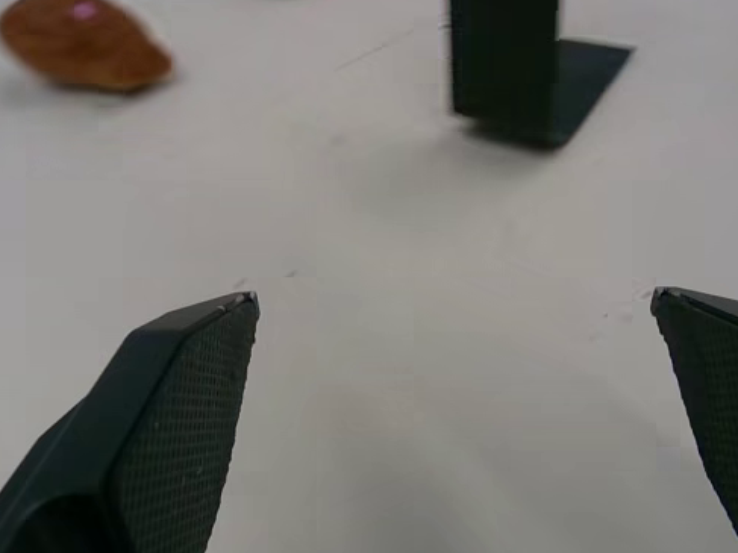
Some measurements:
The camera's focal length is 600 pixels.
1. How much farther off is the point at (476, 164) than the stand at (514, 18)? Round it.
Approximately 5 cm.
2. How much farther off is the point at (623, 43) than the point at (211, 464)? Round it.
Approximately 26 cm.
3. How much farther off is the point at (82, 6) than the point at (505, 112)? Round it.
Approximately 12 cm.
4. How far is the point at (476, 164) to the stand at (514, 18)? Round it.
Approximately 7 cm.
